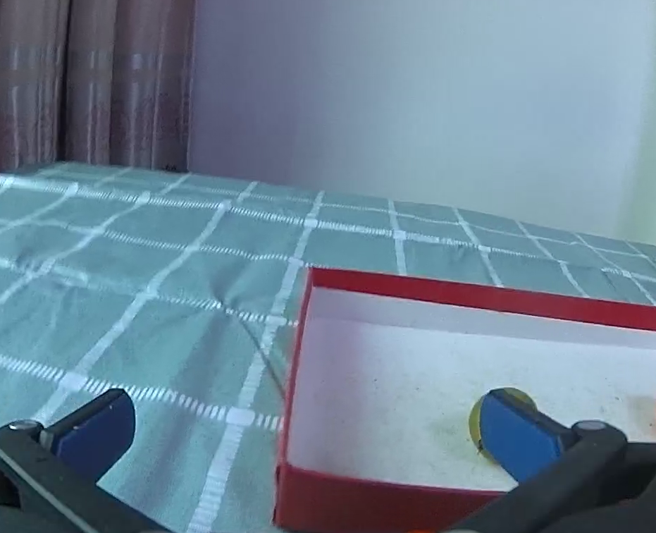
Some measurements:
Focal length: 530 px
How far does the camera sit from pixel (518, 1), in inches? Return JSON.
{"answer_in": 39.7}

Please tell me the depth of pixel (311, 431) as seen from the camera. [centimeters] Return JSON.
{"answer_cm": 23.5}

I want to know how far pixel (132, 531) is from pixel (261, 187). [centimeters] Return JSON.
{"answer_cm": 62.1}

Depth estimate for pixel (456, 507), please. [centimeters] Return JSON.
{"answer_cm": 16.8}

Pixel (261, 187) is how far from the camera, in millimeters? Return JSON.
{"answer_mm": 665}

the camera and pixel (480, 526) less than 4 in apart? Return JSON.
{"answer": true}

